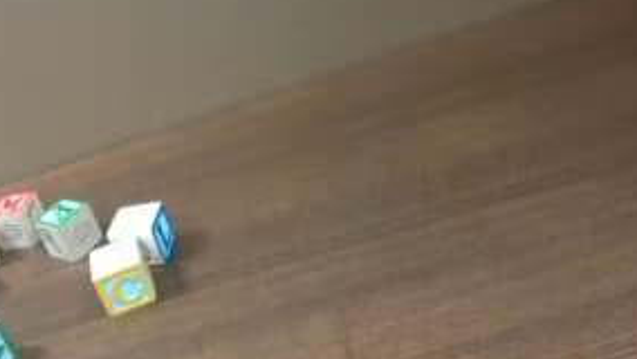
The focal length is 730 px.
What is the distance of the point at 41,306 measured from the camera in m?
0.441

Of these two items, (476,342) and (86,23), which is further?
(86,23)

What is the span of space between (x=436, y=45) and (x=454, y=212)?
0.242 meters

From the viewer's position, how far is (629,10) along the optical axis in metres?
0.602

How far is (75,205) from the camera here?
0.479 metres

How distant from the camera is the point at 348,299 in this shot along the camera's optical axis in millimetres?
388

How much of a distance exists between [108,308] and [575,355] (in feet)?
0.800

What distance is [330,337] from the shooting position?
36.7cm

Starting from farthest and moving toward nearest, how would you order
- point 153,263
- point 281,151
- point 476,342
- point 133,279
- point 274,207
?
point 281,151 → point 274,207 → point 153,263 → point 133,279 → point 476,342

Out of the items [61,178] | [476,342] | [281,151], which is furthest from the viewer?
[61,178]

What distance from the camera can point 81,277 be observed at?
460mm

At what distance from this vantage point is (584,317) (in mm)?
347

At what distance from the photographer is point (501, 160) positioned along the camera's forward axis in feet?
1.521

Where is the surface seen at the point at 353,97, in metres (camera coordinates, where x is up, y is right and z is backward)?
(0.066, 0.025, -0.588)

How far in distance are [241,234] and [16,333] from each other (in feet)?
0.492

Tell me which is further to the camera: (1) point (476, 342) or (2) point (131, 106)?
(2) point (131, 106)

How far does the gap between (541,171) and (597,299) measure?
0.355ft

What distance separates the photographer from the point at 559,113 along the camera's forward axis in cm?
49.6

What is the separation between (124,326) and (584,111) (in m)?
0.315

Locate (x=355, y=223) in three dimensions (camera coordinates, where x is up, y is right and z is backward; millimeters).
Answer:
(-25, 20, -442)

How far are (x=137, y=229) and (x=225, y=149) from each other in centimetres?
14.4

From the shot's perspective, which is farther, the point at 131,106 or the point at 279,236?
the point at 131,106

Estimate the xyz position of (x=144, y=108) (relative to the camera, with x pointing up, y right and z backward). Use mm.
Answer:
(61, -151, -616)
